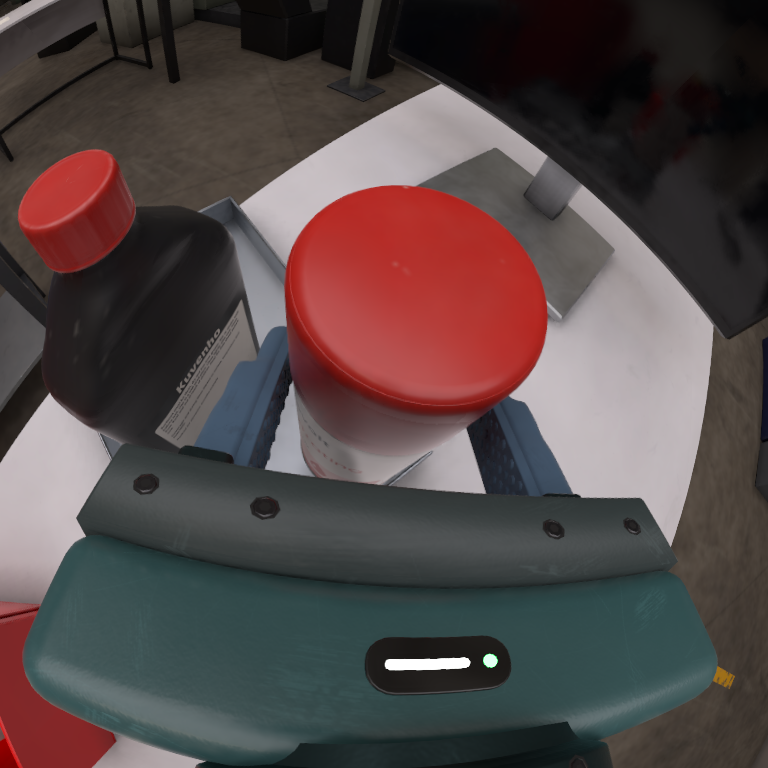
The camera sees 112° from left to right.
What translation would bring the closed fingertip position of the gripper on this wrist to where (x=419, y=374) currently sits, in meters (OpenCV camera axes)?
(0.008, 0.006, -0.078)

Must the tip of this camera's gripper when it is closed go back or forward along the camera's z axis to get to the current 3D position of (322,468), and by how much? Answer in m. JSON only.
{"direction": "forward", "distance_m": 0.033}

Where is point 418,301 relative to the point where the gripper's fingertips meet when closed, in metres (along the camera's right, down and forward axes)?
(0.008, -0.009, -0.072)

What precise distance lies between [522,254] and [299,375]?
6.5cm

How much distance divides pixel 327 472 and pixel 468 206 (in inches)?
5.42

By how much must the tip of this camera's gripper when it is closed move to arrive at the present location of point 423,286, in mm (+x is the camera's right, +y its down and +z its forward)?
(10, -13, -70)

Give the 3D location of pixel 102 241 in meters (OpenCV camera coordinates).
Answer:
(-0.089, -0.045, 0.096)

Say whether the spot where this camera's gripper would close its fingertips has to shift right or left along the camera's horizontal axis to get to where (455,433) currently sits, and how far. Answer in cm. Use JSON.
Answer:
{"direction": "right", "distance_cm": 2.0}

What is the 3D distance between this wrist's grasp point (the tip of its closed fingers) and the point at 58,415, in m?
0.31

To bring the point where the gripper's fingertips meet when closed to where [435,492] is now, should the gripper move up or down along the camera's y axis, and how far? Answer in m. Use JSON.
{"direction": "down", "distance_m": 0.027}

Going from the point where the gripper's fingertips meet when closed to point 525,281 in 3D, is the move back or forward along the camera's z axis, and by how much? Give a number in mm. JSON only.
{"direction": "back", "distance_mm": 64}

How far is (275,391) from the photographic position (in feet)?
0.36

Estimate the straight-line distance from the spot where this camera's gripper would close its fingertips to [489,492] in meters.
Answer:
0.07

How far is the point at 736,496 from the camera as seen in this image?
126.7cm

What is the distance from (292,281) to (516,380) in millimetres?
52

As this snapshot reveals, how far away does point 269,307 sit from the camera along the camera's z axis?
1.083 ft

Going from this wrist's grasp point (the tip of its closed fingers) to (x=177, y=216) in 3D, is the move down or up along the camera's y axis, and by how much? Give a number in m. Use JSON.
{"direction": "up", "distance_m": 0.064}

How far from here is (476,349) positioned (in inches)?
3.12

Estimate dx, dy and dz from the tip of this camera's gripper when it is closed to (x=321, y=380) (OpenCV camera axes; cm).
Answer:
(-1.2, 0.7, -7.0)

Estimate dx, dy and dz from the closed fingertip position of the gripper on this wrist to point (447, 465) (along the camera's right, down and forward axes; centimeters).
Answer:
(5.3, 7.5, 16.1)
